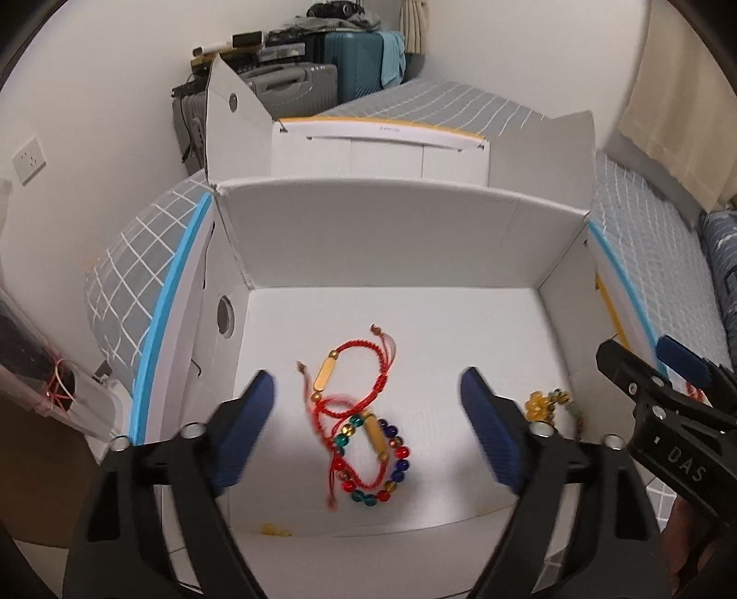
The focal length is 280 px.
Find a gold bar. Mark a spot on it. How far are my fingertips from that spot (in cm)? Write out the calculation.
Where the fingertips would meet: pixel (366, 376), depth ≈ 13.1 cm
Gold bar: pixel (321, 381), depth ≈ 21.4 cm
Ahead = object depth - fingertip depth = 21.4 - 13.1 = 8.3 cm
Right of the fingertips ≈ -3.5 cm
Down from the fingertips ≈ 2.7 cm
Total distance = sqrt(ahead^2 + right^2 + down^2) = sqrt(8.3^2 + (-3.5)^2 + 2.7^2) = 9.4 cm
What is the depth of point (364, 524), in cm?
16.0
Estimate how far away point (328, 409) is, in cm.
20.6
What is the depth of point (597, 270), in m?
0.199
